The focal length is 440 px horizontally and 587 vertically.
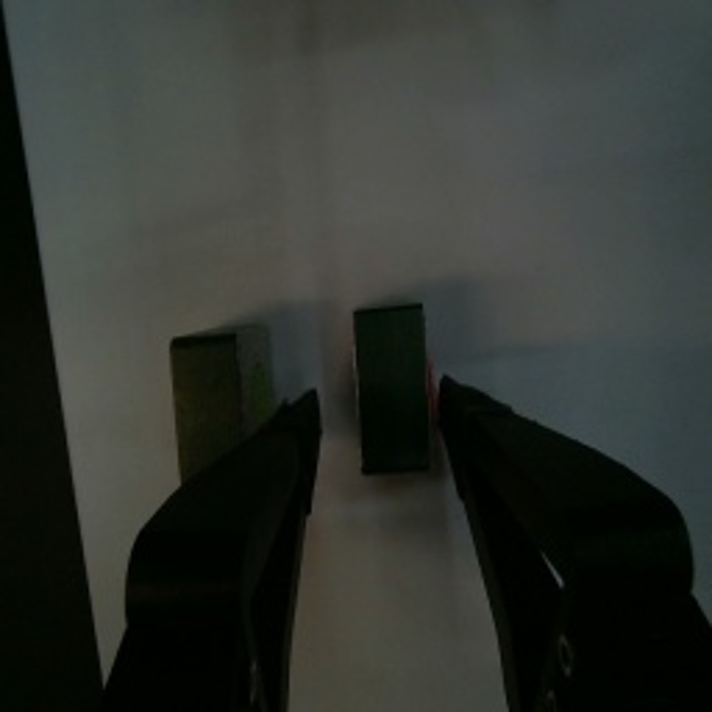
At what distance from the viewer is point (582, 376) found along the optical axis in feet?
0.506

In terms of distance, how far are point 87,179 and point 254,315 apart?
0.073 metres

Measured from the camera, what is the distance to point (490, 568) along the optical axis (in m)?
0.111

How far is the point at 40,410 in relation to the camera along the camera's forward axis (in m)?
0.169

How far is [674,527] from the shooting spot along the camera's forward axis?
0.072 meters

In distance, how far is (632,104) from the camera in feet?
0.477

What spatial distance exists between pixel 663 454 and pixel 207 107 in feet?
0.619

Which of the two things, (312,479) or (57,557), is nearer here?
(312,479)

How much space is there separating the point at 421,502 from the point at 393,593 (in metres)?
0.029

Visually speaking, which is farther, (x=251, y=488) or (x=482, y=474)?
(x=482, y=474)

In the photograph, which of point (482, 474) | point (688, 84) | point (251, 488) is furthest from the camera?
point (688, 84)

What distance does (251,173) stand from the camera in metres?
0.156

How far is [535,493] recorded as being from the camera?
85 millimetres

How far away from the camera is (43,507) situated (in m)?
0.173

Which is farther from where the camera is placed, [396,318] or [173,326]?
[173,326]

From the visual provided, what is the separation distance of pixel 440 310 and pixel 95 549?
0.153 metres

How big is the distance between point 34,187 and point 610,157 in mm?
209

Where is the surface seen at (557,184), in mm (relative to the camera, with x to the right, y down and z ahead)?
(69, -44, 149)

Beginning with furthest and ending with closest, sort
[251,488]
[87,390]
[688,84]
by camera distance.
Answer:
[87,390] → [688,84] → [251,488]

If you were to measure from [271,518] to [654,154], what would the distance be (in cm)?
15.2

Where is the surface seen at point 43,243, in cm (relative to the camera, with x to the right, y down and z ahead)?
(-12.0, -3.2, 16.4)

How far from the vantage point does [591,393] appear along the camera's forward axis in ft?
0.507

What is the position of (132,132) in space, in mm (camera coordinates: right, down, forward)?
(-83, -62, 158)
